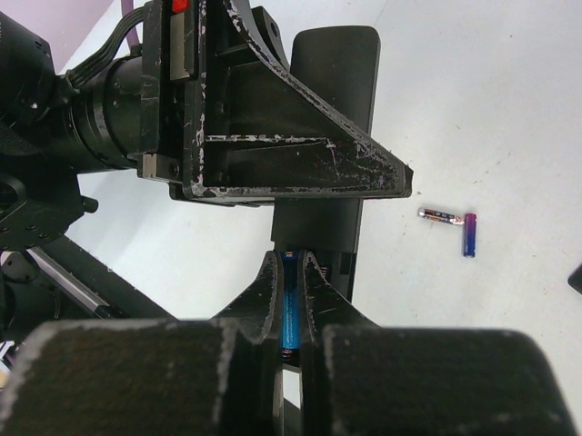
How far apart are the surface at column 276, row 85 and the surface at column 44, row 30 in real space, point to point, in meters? 0.608m.
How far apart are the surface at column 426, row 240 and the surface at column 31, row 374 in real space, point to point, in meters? 0.360m.
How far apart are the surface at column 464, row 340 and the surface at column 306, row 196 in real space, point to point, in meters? 0.113m.
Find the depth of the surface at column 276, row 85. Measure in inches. 5.8in.
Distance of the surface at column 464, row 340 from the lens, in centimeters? 3.4cm.
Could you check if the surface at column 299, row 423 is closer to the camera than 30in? Yes.
